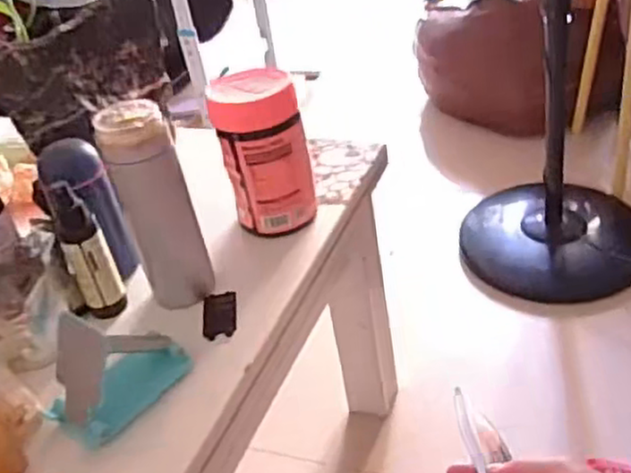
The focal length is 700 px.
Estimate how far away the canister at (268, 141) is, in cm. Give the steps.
Edge pixels: (243, 70), (280, 236)
Physical span ≈ 19.3 cm
Span in the image = √((280 - 243)² + (236 - 70)²) = 170 px
Depth = focal length × physical span / span in the image = 700 × 19.3 / 170 = 79.5 cm
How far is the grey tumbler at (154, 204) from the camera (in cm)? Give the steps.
Edge pixels: (120, 102), (192, 305)
Physical span ≈ 21.2 cm
Span in the image = √((192 - 120)² + (305 - 102)²) = 215 px
Depth = focal length × physical span / span in the image = 700 × 21.2 / 215 = 69.0 cm
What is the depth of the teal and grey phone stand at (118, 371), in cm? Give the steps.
Edge pixels: (57, 336), (193, 368)
Physical span ≈ 12.1 cm
Span in the image = √((193 - 57)² + (368 - 336)²) = 140 px
Depth = focal length × physical span / span in the image = 700 × 12.1 / 140 = 60.5 cm
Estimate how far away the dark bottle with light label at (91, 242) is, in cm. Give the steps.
Edge pixels: (53, 182), (113, 318)
Physical span ≈ 14.6 cm
Span in the image = √((113 - 53)² + (318 - 182)²) = 149 px
Depth = focal length × physical span / span in the image = 700 × 14.6 / 149 = 68.6 cm
